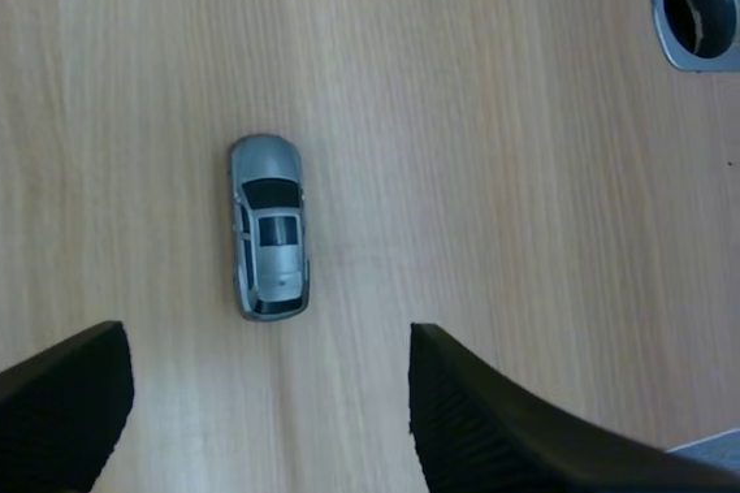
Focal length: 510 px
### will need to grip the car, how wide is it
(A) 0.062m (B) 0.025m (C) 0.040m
B

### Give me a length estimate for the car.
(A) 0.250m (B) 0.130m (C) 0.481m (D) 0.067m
D

